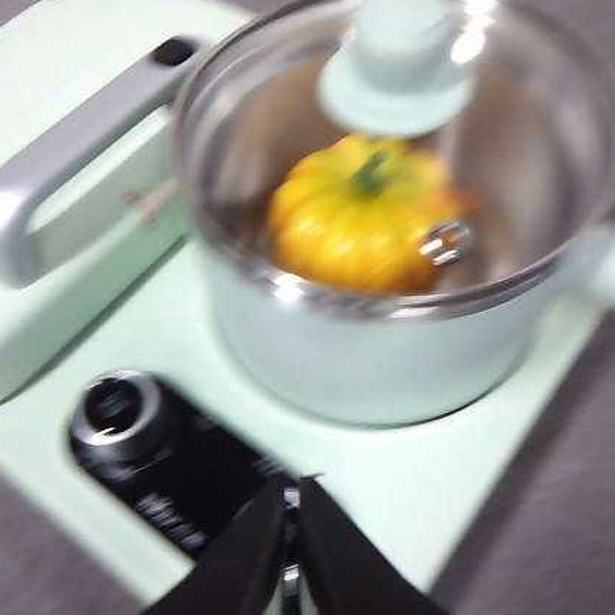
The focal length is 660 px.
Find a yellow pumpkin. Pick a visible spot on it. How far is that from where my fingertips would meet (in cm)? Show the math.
Where the fingertips would meet: at (293, 501), depth ≈ 12.3 cm
Yellow pumpkin: at (358, 217), depth ≈ 26.0 cm
Ahead = object depth − fingertip depth = 26.0 − 12.3 = 13.7 cm
Right of the fingertips ≈ 2.6 cm
Down from the fingertips ≈ -7.9 cm
Straight-line distance = √(ahead² + right² + down²) = √(13.7² + 2.6² + (-7.9)²) = 16.0 cm
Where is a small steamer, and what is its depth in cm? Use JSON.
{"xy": [394, 331], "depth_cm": 21.2}
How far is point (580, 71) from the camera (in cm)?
24.4
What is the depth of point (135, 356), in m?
0.299
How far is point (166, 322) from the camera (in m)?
0.308
